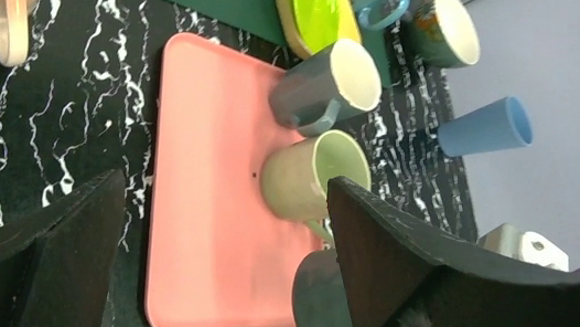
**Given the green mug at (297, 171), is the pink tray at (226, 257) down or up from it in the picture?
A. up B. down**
B

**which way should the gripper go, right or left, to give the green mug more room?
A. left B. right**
A

